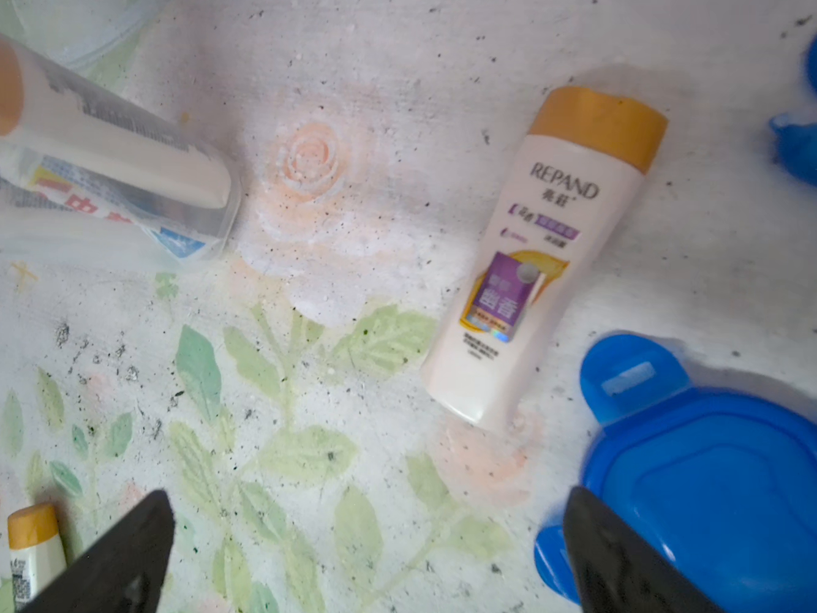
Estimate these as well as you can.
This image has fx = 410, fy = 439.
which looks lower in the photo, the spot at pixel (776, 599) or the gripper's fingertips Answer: the spot at pixel (776, 599)
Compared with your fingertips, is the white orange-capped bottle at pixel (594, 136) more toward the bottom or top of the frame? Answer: top
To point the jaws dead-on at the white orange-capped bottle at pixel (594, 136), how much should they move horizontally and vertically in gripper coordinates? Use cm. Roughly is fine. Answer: 8 cm to the right and 6 cm up
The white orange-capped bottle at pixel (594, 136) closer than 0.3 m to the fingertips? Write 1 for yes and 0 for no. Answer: 1
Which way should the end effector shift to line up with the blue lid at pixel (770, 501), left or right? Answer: right
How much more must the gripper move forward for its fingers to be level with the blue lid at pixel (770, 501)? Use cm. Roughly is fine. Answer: approx. 3 cm
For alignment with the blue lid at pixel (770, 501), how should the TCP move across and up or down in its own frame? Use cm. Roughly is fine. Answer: 14 cm to the right and 4 cm down
